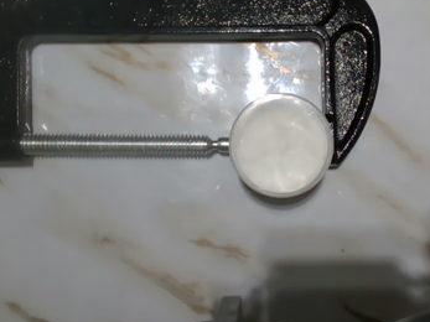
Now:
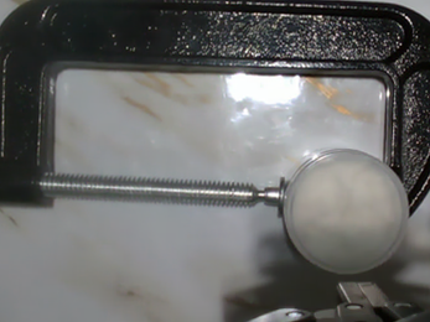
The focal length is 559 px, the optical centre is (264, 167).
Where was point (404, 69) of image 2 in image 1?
[334, 31]
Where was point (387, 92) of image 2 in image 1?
[321, 52]
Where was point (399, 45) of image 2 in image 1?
[329, 10]
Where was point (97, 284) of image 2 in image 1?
[75, 232]
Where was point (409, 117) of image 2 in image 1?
[340, 71]
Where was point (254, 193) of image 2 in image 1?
[209, 143]
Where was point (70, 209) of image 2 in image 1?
[49, 167]
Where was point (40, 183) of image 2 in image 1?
[20, 142]
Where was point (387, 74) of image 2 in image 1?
[319, 36]
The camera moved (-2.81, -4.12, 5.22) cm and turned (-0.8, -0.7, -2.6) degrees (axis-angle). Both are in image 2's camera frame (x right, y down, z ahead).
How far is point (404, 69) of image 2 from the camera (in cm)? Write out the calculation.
Match in image 1: (334, 31)
Lens distortion: small
Without the rotation = (334, 31) rotated by (0.8, 0.7, 2.6) degrees = (348, 26)
Disparity in x = 348 − 404 = -56 px
Pixels from centre = 348 − 264 = 84 px
Depth = (focal length × move right − pixels from centre × move ahead) ÷ disparity = (559 × (-2.81) − 84 × 5.22) ÷ (-56) = (-1570.79 − 438.48) ÷ (-56) = -2009.27 ÷ (-56) = 35.9 cm
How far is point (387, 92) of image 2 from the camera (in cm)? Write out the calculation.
Match in image 1: (321, 52)
Lens distortion: small
Without the rotation = (321, 52) rotated by (0.8, 0.7, 2.6) degrees = (333, 47)
Disparity in x = 333 − 387 = -54 px
Pixels from centre = 333 − 264 = 69 px
Depth = (focal length × move right − pixels from centre × move ahead) ÷ disparity = (559 × (-2.81) − 69 × 5.22) ÷ (-54) = (-1570.79 − 360.18) ÷ (-54) = -1930.97 ÷ (-54) = 35.8 cm
